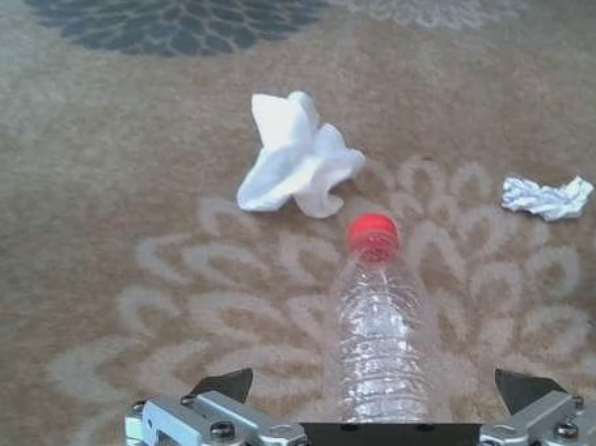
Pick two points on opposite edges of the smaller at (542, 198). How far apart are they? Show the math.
Physical size ≈ 6.6 cm
Endpoints: (502, 199), (588, 198)
Size in pixels = sqrt((588 - 502)^2 + (199 - 198)^2) = 86 px
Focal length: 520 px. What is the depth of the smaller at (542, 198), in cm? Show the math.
Distance from the camera = focal length * physical size / size in pixels = 520 * 6.6 / 86 = 39.9 cm
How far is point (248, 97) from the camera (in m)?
0.506
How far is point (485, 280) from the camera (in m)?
0.361
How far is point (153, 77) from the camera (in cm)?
51.9
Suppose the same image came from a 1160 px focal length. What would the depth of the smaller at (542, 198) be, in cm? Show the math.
Distance from the camera = focal length * physical size / size in pixels = 1160 * 6.6 / 86 = 89.0 cm
